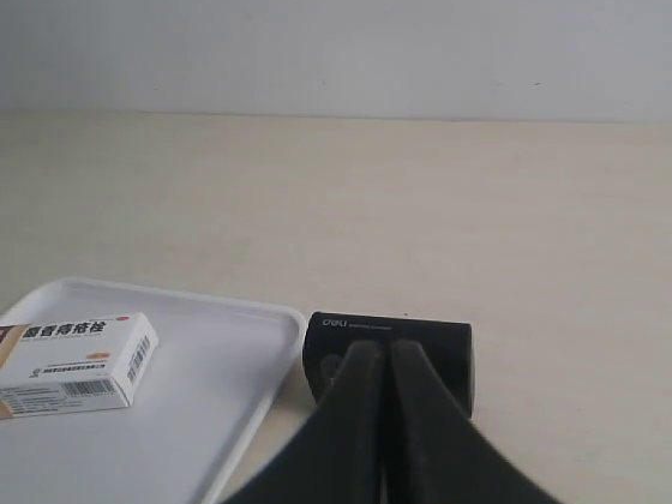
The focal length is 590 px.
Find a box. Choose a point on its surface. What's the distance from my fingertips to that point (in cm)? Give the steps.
Where the fingertips would meet: pixel (390, 386), depth ≈ 12.0 cm
Box: pixel (78, 363), depth ≈ 39.5 cm
Ahead = object depth − fingertip depth = 39.5 − 12.0 = 27.5 cm
Right of the fingertips ≈ -20.3 cm
Down from the fingertips ≈ 6.1 cm
Straight-line distance = √(ahead² + right² + down²) = √(27.5² + (-20.3)² + 6.1²) = 34.7 cm
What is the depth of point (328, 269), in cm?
48.9
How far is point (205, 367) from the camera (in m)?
0.420
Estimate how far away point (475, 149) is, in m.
0.610
